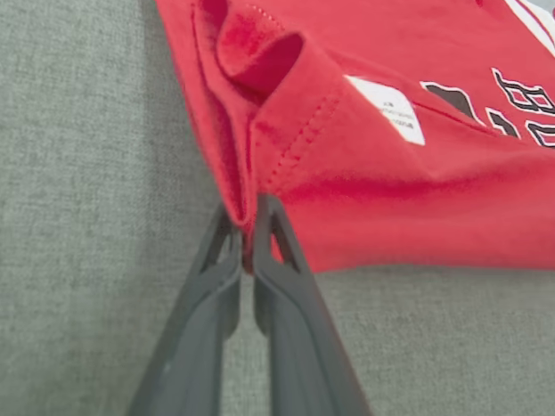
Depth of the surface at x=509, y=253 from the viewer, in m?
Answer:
About 0.190 meters from the camera.
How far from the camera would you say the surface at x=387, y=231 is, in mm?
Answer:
About 155 millimeters.
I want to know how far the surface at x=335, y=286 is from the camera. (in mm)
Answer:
151 millimeters, roughly.
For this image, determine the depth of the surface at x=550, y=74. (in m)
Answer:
Roughly 0.311 meters.
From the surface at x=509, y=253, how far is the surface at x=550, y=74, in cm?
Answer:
I get 19.3 centimeters.
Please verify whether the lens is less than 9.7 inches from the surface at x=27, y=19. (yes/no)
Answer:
Yes.
